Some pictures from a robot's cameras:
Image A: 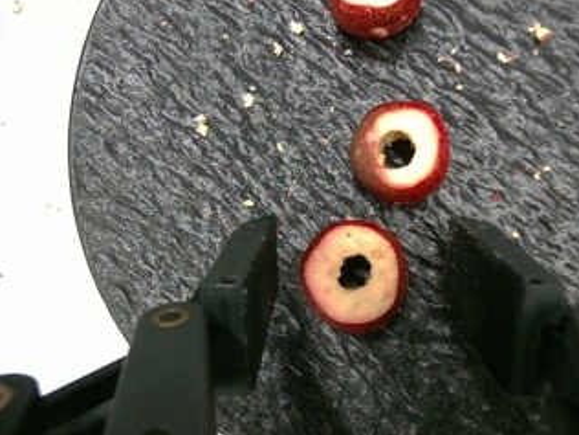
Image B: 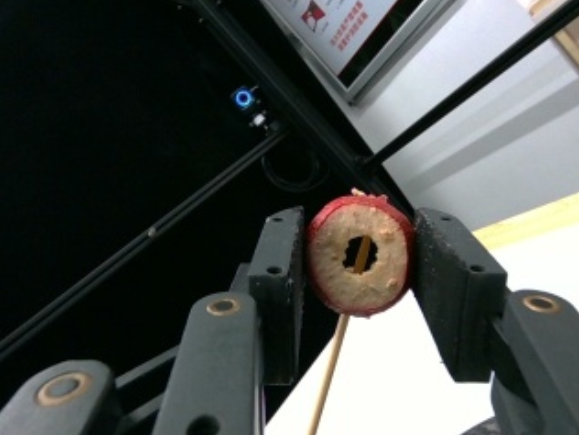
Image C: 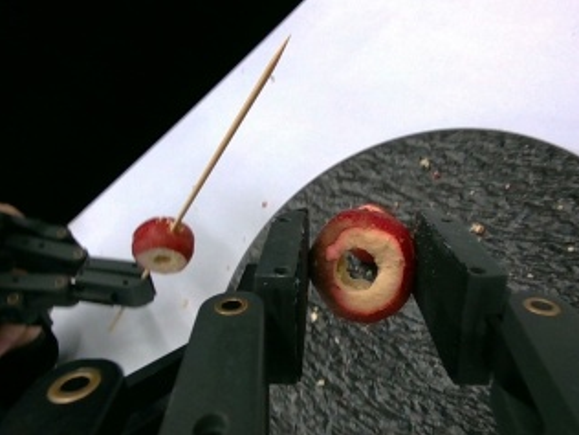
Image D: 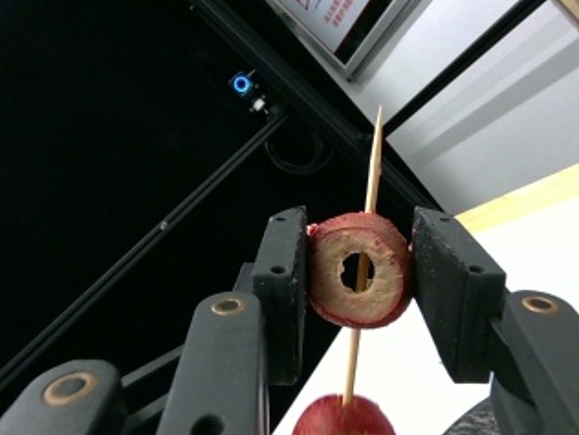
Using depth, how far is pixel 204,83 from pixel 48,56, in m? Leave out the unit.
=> 0.473
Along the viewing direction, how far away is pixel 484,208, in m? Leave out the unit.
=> 0.516
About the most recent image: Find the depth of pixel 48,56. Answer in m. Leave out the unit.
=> 1.305
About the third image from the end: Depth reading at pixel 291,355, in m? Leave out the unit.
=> 0.074
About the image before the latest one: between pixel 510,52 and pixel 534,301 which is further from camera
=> pixel 510,52
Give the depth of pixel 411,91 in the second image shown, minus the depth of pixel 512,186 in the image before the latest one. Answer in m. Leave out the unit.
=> 1.336
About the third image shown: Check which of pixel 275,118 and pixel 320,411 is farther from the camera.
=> pixel 275,118
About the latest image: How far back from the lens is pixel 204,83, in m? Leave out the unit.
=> 1.479
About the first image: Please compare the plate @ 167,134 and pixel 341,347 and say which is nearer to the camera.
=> pixel 341,347
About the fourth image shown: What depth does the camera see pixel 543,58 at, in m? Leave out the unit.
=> 1.212
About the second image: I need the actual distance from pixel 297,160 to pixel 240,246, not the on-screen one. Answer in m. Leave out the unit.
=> 0.418
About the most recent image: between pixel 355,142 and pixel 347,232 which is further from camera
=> pixel 355,142
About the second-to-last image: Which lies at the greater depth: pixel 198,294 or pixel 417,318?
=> pixel 198,294
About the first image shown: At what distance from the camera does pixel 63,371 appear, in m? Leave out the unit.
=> 0.161
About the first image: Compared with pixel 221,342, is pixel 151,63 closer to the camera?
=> no
